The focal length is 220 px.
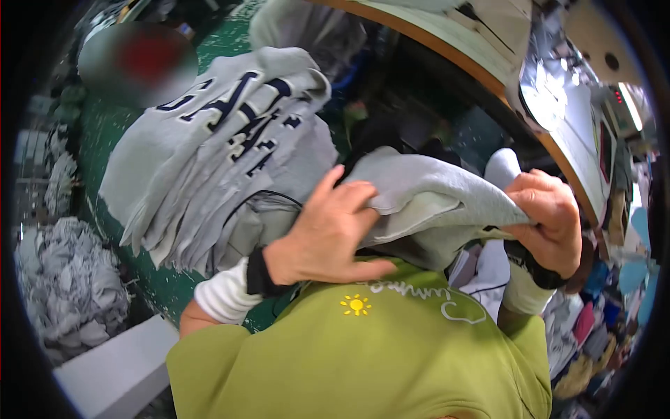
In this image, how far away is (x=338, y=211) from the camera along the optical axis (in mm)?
222

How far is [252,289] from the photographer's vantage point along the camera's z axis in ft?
0.694

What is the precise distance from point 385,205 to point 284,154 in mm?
271

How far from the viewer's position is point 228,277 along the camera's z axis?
22.7 cm

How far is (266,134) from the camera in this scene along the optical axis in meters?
0.311

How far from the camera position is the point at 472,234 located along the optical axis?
16.2 cm

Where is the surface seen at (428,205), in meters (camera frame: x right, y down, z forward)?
(0.079, -0.005, 0.174)

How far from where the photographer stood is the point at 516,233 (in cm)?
12.4

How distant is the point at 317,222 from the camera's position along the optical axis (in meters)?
0.222

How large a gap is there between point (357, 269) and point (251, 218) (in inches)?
11.33

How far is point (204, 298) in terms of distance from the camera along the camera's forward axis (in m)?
0.218

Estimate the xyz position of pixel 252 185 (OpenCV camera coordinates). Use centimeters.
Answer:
(-16.3, -4.9, 38.4)

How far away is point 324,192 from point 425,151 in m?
0.812

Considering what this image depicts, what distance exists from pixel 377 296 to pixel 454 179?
0.427ft

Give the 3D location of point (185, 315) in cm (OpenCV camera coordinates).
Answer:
(-20.1, 13.7, 20.4)

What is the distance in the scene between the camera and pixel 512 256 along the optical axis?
0.185 m
